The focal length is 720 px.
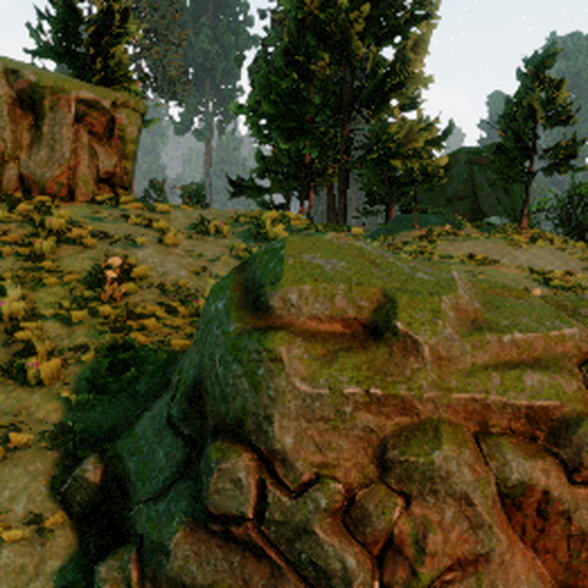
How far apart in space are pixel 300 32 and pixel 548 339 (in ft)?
59.8

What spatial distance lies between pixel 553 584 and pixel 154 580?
135 inches

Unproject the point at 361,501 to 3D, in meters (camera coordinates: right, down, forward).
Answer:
(0.52, 1.65, 5.59)

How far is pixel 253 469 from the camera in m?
5.56

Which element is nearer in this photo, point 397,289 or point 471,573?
point 471,573

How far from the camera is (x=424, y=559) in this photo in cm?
551

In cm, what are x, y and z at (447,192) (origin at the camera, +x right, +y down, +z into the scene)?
(704, -440, 3777)

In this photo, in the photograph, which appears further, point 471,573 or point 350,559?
point 471,573

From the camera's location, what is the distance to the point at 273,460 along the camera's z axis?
5.57 m

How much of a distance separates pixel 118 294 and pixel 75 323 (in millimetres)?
879

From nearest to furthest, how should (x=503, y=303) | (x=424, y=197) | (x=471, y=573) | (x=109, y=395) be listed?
(x=471, y=573)
(x=503, y=303)
(x=109, y=395)
(x=424, y=197)

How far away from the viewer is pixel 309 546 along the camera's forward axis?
5.43 meters

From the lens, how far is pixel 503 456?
586 centimetres

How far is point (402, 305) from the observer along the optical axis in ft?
20.5

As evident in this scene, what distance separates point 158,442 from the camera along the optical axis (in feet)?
22.0

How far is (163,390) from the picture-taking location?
26.7 feet

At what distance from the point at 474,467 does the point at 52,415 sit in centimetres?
500

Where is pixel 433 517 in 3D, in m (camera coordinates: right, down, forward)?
(1.08, 1.77, 5.63)

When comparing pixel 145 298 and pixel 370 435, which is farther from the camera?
pixel 145 298

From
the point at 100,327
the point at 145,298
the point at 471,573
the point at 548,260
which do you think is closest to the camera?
the point at 471,573

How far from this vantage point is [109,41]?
667 inches

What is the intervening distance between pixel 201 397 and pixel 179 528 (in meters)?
1.21

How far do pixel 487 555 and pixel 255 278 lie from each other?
3.06 meters
